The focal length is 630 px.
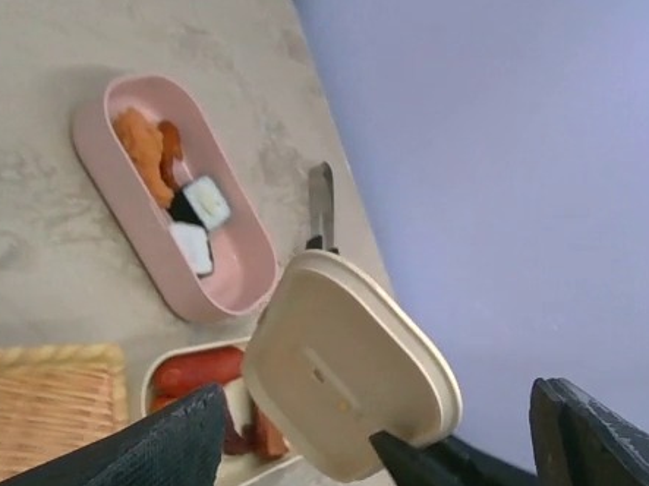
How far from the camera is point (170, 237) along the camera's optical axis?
1.506ft

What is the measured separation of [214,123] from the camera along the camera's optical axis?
0.611 m

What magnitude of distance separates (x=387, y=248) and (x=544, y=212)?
0.219m

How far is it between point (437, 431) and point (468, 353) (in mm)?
578

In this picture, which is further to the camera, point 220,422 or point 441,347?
point 441,347

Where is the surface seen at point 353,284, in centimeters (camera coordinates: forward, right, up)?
(25.6, 1.3, -1.7)

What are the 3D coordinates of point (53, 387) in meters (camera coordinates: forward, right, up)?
(0.371, -0.149, -0.081)

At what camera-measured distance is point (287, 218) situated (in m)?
0.660

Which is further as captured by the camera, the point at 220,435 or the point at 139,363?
the point at 139,363

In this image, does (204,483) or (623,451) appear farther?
(204,483)

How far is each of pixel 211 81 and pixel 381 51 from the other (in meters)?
0.287

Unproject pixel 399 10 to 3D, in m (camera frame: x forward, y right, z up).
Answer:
(0.812, 0.097, 0.294)

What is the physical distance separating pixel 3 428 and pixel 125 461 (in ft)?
0.991

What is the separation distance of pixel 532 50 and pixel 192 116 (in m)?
0.421

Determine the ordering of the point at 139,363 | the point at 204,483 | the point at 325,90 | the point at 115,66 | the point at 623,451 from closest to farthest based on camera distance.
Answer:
1. the point at 623,451
2. the point at 204,483
3. the point at 139,363
4. the point at 115,66
5. the point at 325,90

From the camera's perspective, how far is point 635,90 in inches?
26.57

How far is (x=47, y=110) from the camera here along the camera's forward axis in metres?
0.468

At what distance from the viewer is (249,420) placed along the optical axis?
1.671 ft

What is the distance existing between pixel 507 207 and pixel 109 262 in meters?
0.486

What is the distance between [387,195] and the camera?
0.850 m

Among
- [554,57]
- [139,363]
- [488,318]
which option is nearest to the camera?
[139,363]

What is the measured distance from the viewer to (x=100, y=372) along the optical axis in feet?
1.273

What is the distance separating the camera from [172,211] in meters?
0.513
